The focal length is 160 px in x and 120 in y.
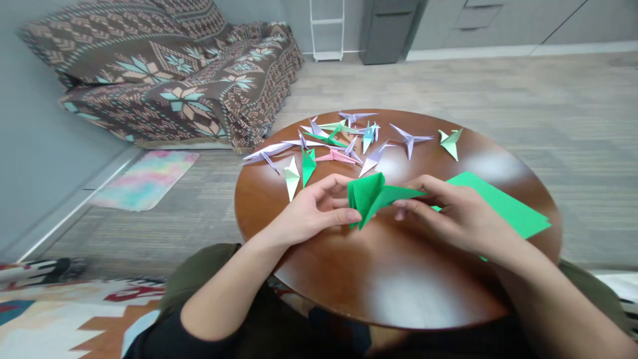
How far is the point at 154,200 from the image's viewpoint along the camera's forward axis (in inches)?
42.81

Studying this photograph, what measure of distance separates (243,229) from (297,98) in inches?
79.96

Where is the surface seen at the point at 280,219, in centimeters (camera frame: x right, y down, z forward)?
(-5.3, 6.1, 18.3)

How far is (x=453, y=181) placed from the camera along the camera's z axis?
317mm

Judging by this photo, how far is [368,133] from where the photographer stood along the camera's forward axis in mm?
359

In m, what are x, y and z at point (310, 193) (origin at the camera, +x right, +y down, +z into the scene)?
(-0.018, 0.020, 0.184)

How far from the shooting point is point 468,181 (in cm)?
30.6

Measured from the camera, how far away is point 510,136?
1455 mm

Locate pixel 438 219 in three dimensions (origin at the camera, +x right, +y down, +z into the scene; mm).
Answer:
(120, 55, 167)

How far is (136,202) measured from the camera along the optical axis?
108.7cm

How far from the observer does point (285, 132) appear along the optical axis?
1.398 feet

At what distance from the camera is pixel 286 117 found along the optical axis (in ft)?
5.308

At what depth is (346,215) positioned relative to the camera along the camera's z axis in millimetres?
152
